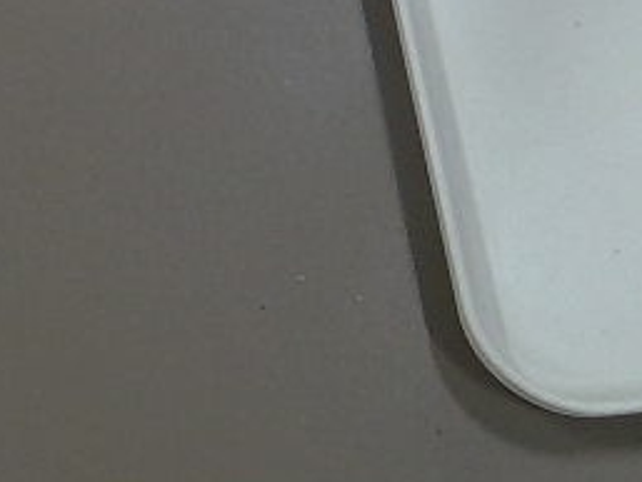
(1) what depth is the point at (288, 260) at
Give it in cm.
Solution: Approx. 33.1 centimetres
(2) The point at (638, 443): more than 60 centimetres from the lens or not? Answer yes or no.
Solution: No
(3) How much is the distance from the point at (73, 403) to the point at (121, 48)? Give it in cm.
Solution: Approx. 11.2 centimetres
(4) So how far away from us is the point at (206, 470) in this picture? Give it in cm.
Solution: Approx. 30.1 centimetres
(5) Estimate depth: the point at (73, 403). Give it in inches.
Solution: Approx. 11.9 inches
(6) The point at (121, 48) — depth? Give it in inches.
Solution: Approx. 13.8 inches
